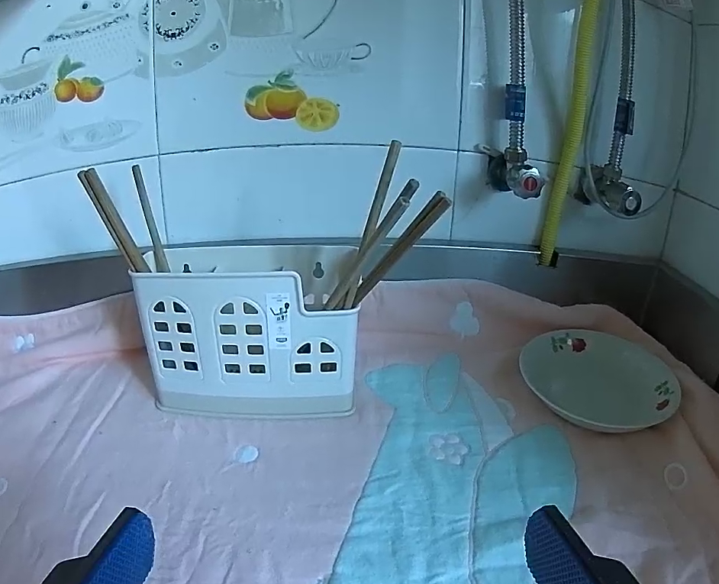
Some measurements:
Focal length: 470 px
[request] What's the camera depth reading for the white utensil holder @ 250,350?
A. 27 centimetres
B. 39 centimetres
[reply] B
[request] depth from camera for point 637,174
A. 15 centimetres
B. 28 centimetres
C. 8 centimetres
D. 53 centimetres
[reply] D
[request] Checking: how far is the ceramic bowl @ 601,380 from my camera right now?
A. 32 centimetres
B. 47 centimetres
[reply] B
[request] Camera-to-point 222,425 range?
A. 8 centimetres
B. 40 centimetres
C. 18 centimetres
[reply] B
[request] Work out how far point 607,209 is from the camera's viewpoint.
A. 94 centimetres
B. 51 centimetres
[reply] B
[request] Am I right that point 165,408 is closer to the camera than point 405,382, or not?
A. Yes
B. No
[reply] A
[request] Report the depth value at point 546,385.
A. 22 centimetres
B. 46 centimetres
C. 11 centimetres
[reply] B
[request] Camera distance of point 24,50?
A. 177 centimetres
B. 84 centimetres
C. 375 centimetres
D. 40 centimetres
[reply] D
